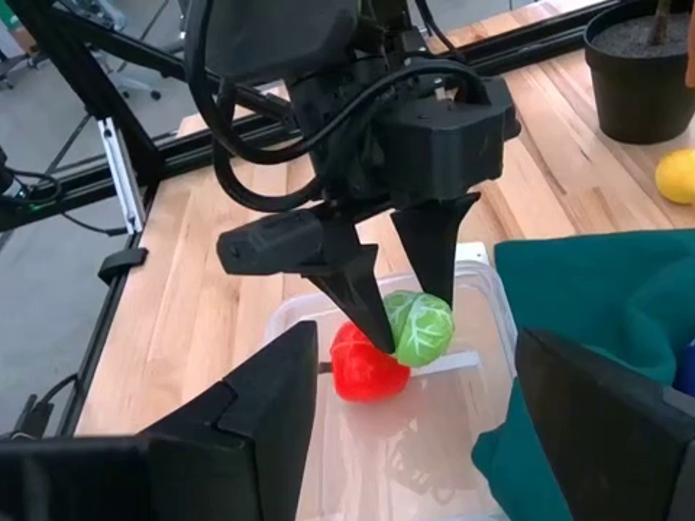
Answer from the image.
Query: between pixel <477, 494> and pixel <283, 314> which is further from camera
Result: Pixel <283, 314>
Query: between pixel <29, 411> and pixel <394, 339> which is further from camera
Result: Pixel <29, 411>
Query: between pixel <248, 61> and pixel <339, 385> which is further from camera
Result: Pixel <339, 385>
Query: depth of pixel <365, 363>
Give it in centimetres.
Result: 31.8 cm
